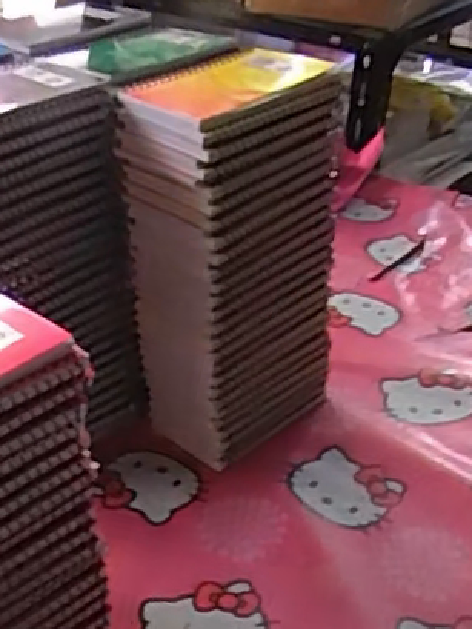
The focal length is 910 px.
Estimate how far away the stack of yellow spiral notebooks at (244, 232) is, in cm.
68.3
